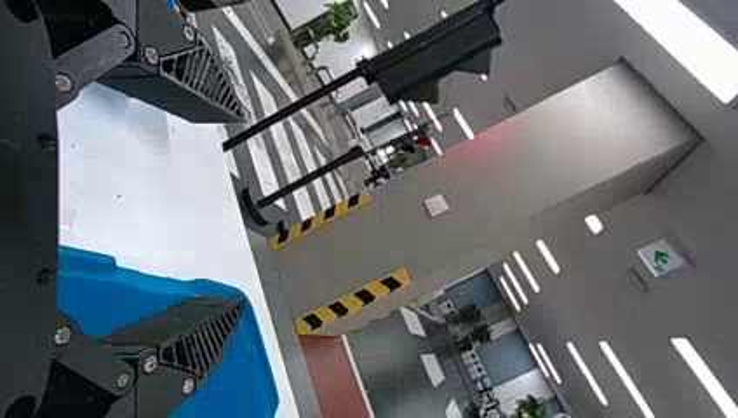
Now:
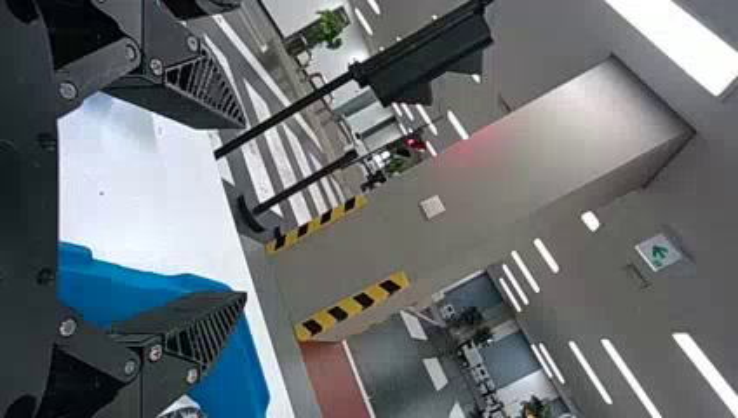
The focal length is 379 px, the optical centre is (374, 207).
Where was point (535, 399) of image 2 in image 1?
[530, 398]
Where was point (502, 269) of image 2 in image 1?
[502, 268]
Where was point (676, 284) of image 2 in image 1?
[676, 290]
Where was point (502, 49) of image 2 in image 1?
[509, 47]
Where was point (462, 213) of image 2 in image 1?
[466, 212]
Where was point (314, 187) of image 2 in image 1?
[318, 181]
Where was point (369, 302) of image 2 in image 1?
[370, 298]
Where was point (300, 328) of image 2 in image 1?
[300, 322]
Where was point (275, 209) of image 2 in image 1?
[279, 203]
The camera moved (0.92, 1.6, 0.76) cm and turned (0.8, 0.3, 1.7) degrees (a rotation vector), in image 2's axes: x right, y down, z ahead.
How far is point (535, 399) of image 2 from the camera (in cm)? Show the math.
Same point in image 1: (530, 398)
Lens distortion: small
Without the rotation = (530, 398) rotated by (-0.8, -0.3, -1.7) degrees = (534, 400)
Shift in x = 534 − 535 = -1 px, too small to triangulate
Estimated depth ≈ 896.9 cm
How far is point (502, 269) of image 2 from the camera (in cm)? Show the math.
Same point in image 1: (502, 268)
Lens distortion: small
Without the rotation = (502, 268) rotated by (-0.8, -0.3, -1.7) degrees = (502, 270)
Shift in y = 270 − 269 = 1 px, too small to triangulate
Estimated depth ≈ 849.9 cm
